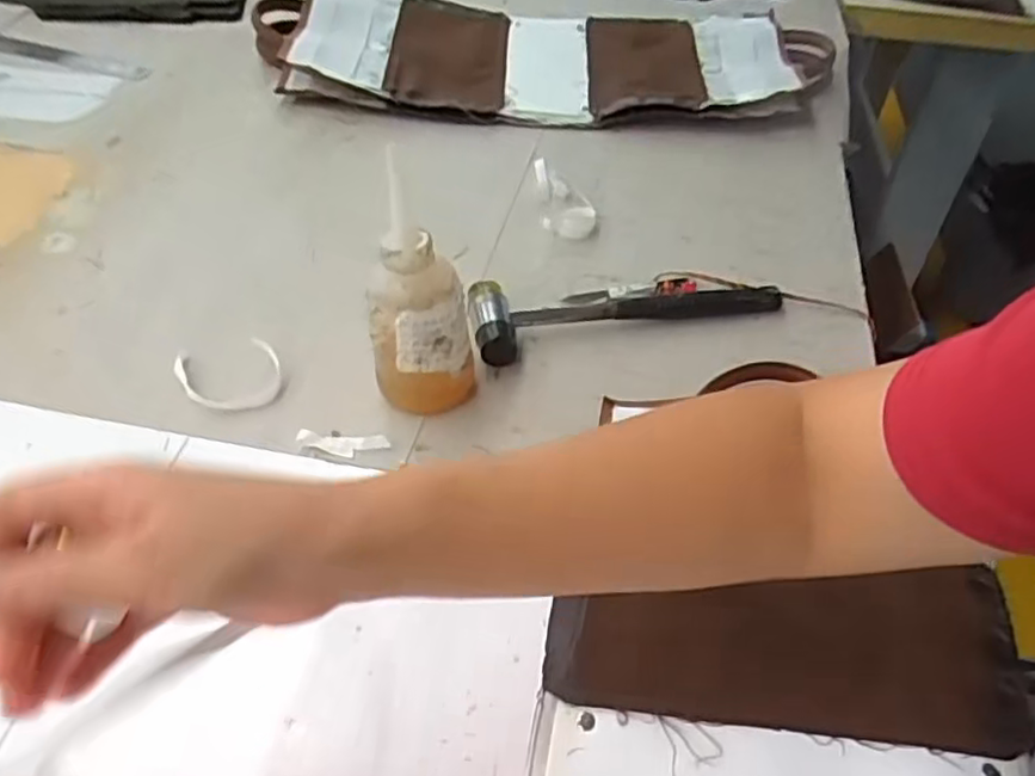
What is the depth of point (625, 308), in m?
0.570
